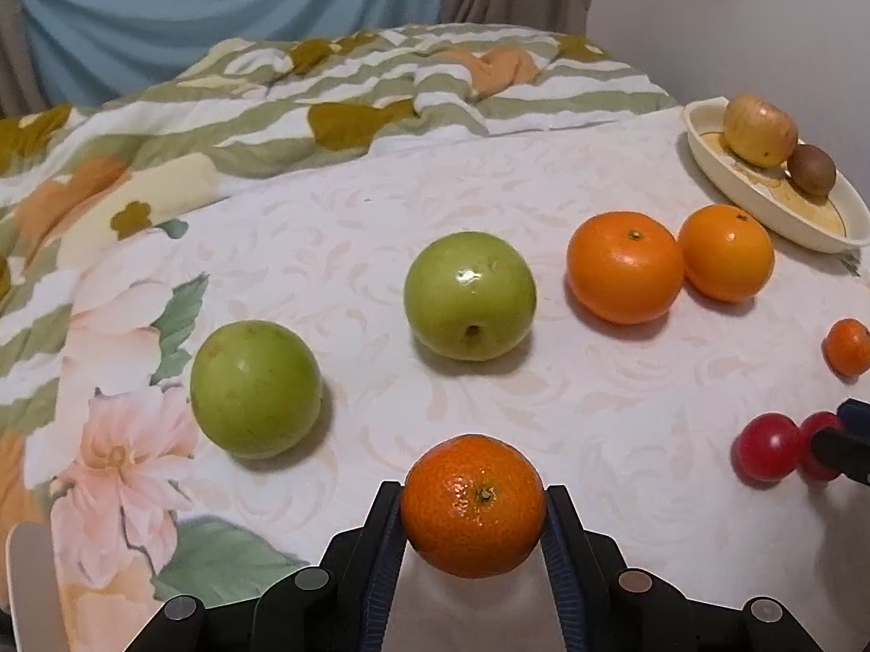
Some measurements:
**Question:** will need to grip the mandarin at (473, 514), how wide is it
No need to be exact. Tell me briefly.
**Answer:** The width across the mandarin at (473, 514) works out to 34 mm.

